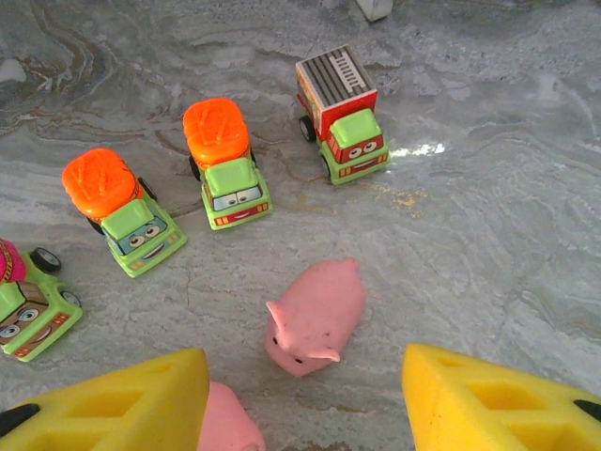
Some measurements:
Prompt: Which side of the image would the pink pig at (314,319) move toward on its way to the orange-topped truck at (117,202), the left or the right?
Response: left

Prompt: If someone slid the pink pig over to the orange-topped truck, would it travel up or down in the frame?
Response: up

